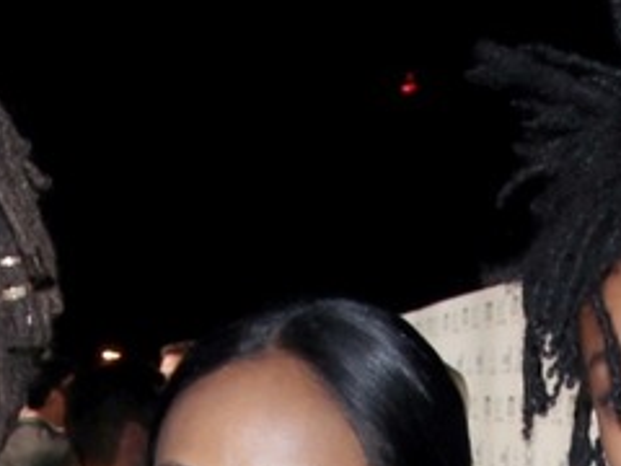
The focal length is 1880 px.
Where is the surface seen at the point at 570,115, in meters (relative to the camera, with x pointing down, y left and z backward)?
(-0.16, -0.35, -2.51)

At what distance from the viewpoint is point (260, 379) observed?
2.29 m

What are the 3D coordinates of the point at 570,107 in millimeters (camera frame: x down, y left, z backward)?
(-169, -347, -2513)

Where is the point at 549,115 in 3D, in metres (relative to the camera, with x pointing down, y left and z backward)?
(-0.16, -0.32, -2.52)

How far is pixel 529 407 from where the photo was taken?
2584 mm

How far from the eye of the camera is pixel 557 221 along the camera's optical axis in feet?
8.07

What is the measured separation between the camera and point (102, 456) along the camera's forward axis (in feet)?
20.6

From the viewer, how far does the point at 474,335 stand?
390 inches

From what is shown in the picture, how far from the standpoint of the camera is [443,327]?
11.2 m

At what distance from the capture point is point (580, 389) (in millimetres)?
2525

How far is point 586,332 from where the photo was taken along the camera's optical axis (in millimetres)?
2434

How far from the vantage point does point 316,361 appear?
7.55 feet
